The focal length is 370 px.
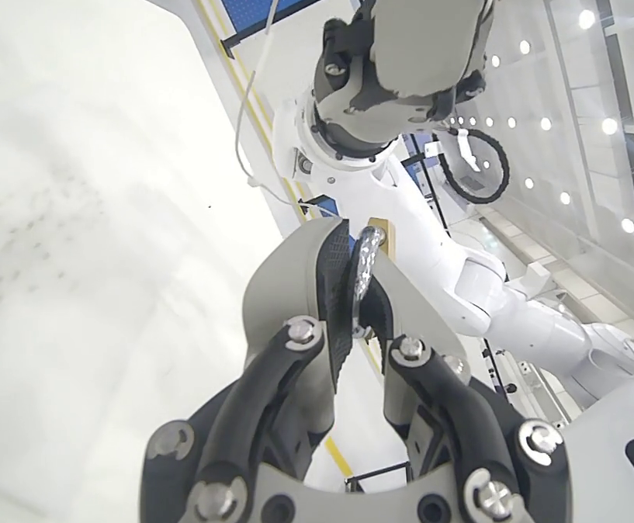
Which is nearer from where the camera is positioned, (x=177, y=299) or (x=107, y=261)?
(x=107, y=261)

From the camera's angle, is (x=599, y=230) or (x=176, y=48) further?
(x=599, y=230)

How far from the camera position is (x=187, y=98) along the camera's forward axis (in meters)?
0.61

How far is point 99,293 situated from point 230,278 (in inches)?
8.99

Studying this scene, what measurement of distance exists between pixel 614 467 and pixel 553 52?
8.50 meters

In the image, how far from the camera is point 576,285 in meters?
6.95

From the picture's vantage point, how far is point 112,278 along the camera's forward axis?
13.89 inches

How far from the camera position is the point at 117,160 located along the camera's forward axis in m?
0.41

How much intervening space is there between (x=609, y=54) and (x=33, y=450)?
8.52 m

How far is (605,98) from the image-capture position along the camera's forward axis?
5.91 metres

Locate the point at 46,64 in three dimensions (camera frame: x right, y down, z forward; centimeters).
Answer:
(-25.1, -18.3, 35.9)

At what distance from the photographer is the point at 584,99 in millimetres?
6285

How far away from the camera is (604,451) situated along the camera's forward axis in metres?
0.36

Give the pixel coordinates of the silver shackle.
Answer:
(364, 261)

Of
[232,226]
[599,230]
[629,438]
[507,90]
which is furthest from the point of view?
[507,90]

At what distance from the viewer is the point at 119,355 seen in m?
0.33

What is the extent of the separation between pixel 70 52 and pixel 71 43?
0.55 inches

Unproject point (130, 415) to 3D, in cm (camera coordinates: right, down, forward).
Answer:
(-15.3, 12.7, 32.3)
